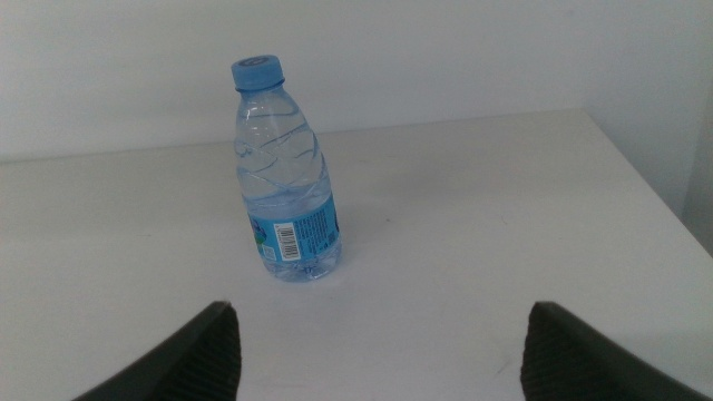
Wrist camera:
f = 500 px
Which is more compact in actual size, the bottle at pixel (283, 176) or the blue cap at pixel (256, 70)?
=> blue cap
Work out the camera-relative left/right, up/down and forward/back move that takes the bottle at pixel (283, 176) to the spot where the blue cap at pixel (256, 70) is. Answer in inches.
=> left by 0.5 / up by 2.5 / back by 1.0
